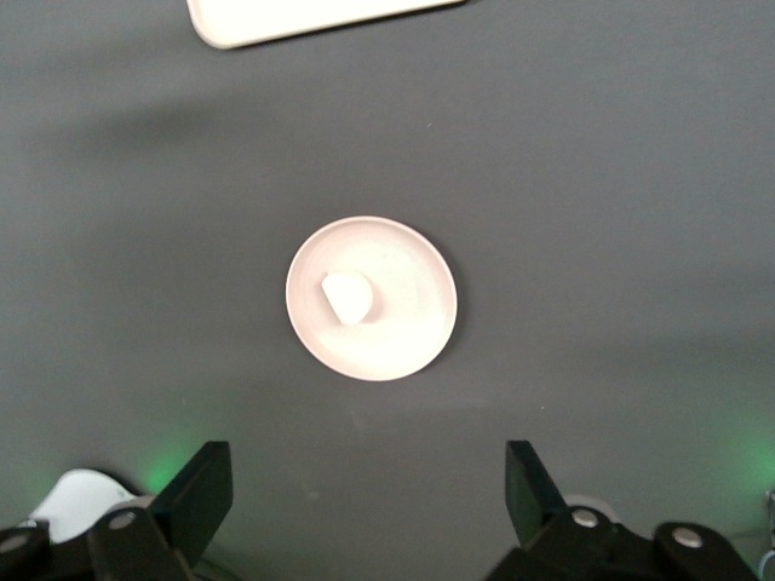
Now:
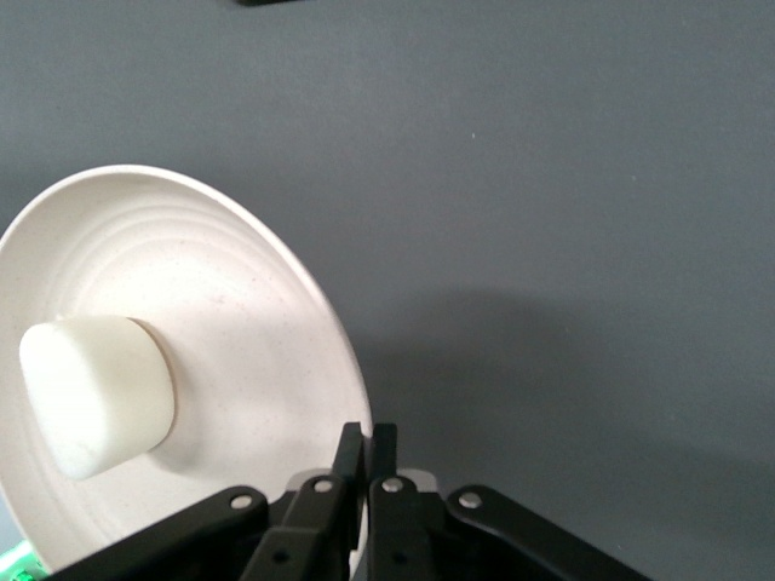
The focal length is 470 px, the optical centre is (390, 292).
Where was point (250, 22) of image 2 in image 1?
[246, 59]
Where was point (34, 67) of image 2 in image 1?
[45, 113]
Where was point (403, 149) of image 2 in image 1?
[383, 138]
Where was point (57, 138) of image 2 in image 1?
[81, 171]
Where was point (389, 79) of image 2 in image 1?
[364, 90]
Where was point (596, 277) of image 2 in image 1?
[523, 201]
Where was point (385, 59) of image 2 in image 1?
[359, 77]
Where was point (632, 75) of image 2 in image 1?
[524, 71]
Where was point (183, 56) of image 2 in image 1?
[192, 90]
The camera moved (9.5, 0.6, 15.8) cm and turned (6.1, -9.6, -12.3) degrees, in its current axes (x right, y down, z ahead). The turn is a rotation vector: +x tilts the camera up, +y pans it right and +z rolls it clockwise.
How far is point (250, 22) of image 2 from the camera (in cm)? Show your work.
In image 1: (246, 59)
Lens distortion: small
Corrected for the turn = (246, 59) rotated by (-6.1, 9.6, 12.3) degrees = (376, 108)
Shift in x = 376 - 250 = 126 px
Pixels from centre = 376 - 390 = -14 px
Depth = (focal length × move right - pixels from centre × move ahead) / shift = (470 × 9.5 - (-14) × 15.8) / 126 = (4465 - (-221.2)) / 126 = 4686.2 / 126 = 37.2 cm
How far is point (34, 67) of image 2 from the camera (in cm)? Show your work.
In image 1: (45, 113)
Lens distortion: small
Corrected for the turn = (45, 113) rotated by (-6.1, 9.6, 12.3) degrees = (197, 129)
Shift in x = 197 - 34 = 163 px
Pixels from centre = 197 - 390 = -193 px
Depth = (focal length × move right - pixels from centre × move ahead) / shift = (470 × 9.5 - (-193) × 15.8) / 163 = (4465 - (-3049.4)) / 163 = 7514.4 / 163 = 46.1 cm
